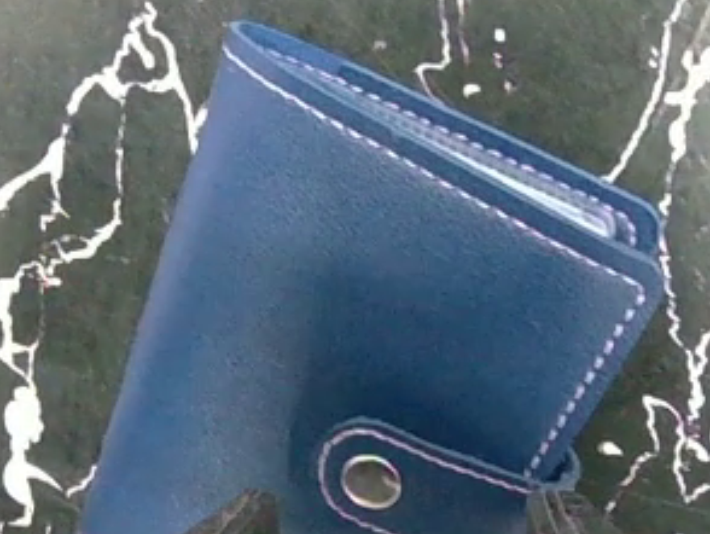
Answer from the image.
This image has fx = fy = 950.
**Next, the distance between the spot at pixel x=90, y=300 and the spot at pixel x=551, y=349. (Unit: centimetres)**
approx. 9.3cm

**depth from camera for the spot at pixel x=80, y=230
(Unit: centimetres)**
approx. 18.5cm

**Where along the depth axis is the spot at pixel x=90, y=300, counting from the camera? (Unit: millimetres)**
approx. 189mm

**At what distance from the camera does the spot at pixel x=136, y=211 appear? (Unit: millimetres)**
approx. 180mm

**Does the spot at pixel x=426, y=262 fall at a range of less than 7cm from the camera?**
no

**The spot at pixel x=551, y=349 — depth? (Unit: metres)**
approx. 0.141m

